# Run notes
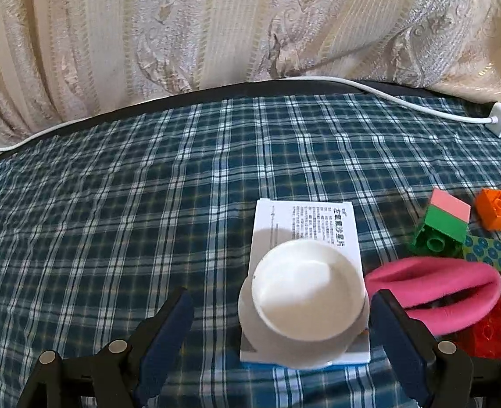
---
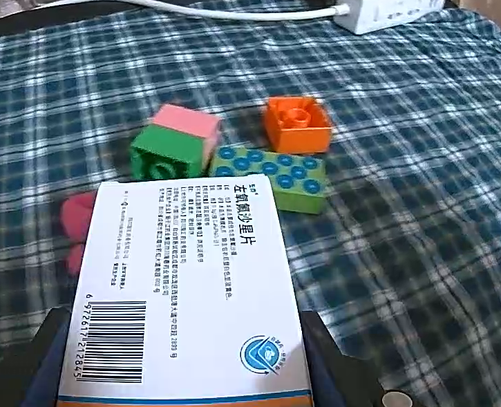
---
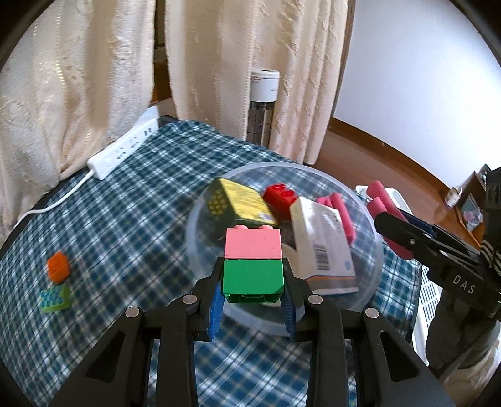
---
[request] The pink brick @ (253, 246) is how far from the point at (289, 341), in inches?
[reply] 4.7 inches
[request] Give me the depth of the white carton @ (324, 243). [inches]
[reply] 6.9 inches
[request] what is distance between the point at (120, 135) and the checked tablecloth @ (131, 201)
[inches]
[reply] 6.3 inches
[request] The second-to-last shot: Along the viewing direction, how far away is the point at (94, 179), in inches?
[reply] 8.7 inches
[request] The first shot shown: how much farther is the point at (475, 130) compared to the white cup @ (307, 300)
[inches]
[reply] 5.7 inches
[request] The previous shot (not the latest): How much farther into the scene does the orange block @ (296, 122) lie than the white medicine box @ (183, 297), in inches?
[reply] 5.1 inches
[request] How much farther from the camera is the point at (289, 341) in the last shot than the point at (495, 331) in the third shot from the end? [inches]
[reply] 2.3 inches
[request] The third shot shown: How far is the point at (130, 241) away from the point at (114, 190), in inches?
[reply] 4.8 inches
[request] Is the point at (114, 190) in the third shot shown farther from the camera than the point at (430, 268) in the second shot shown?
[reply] yes
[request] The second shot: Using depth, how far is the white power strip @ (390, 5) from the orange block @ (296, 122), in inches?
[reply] 9.5 inches
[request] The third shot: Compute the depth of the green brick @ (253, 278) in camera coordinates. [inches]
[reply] 3.7 inches
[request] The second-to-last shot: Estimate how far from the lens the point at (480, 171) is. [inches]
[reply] 10.5 inches
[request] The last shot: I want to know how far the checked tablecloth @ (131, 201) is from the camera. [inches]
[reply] 10.0 inches
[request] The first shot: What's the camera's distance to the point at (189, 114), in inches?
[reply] 12.1 inches
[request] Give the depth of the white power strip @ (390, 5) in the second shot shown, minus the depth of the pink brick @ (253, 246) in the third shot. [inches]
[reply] 11.0 inches
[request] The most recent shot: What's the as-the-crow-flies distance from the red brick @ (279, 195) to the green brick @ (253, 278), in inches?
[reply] 6.1 inches
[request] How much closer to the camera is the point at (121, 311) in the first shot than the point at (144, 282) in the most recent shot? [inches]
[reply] 1.1 inches
